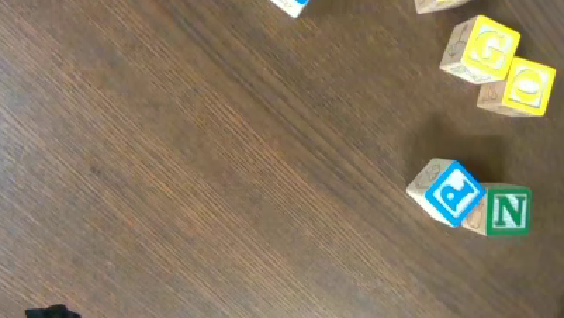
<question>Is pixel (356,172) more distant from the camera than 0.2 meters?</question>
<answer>Yes.</answer>
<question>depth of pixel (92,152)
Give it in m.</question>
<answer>0.277 meters.</answer>
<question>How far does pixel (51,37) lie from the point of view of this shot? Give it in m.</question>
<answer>0.272 meters.</answer>
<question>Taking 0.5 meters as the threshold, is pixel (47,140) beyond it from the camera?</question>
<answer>No.</answer>
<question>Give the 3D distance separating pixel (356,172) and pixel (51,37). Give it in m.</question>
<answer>0.199 meters.</answer>
